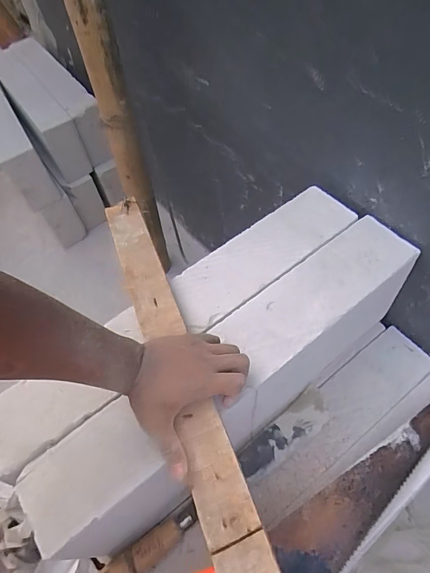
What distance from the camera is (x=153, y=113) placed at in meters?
1.04

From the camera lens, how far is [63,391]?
0.50m

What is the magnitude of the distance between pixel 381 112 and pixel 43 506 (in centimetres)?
59.0

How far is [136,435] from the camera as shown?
0.46 metres

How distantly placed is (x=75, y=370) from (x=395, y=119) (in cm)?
44.9

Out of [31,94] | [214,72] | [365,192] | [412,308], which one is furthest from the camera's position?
[31,94]

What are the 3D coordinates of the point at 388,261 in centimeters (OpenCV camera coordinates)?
(24.2, -3.5, 54.8)

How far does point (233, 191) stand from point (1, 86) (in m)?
1.01

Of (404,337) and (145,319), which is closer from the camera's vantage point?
(145,319)

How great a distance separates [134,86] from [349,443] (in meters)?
0.98

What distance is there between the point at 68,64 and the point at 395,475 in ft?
5.28

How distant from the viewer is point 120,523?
0.53 meters

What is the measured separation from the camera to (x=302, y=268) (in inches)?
21.92

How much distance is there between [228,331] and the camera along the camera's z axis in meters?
0.51

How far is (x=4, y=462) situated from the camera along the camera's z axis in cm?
45.9

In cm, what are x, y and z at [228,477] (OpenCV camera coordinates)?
(1.4, 19.2, 39.7)

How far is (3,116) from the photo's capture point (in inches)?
54.64

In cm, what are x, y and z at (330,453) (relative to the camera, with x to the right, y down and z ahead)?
(17.8, 25.7, 60.8)

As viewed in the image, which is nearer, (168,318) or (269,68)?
(168,318)

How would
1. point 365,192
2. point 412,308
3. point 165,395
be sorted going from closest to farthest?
point 165,395
point 365,192
point 412,308

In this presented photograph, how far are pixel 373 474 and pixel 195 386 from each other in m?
0.32

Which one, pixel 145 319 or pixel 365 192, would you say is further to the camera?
pixel 365 192

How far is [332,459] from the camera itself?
0.60m
